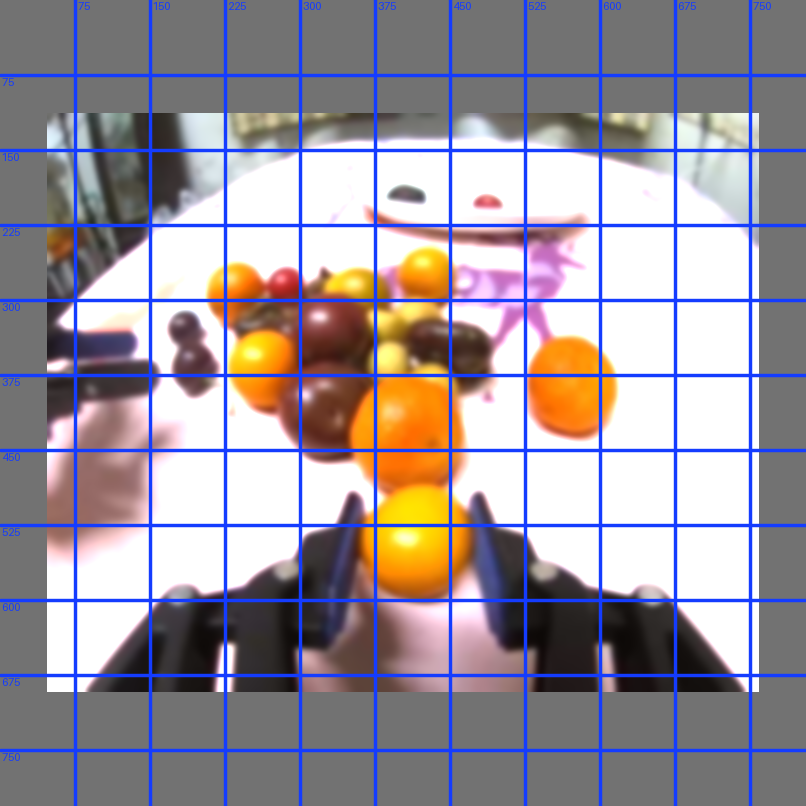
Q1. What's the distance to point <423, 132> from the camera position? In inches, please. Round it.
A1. roughly 38 inches

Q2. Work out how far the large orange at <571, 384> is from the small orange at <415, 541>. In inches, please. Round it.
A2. roughly 4 inches

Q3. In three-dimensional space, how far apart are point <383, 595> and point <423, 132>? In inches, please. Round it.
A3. roughly 50 inches

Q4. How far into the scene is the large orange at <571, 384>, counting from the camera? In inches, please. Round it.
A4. roughly 5 inches

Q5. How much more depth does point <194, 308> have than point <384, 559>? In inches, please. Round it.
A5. roughly 7 inches

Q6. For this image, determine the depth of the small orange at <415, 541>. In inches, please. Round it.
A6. roughly 4 inches

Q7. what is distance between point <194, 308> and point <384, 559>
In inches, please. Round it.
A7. roughly 11 inches

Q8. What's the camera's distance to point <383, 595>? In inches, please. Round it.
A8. roughly 4 inches

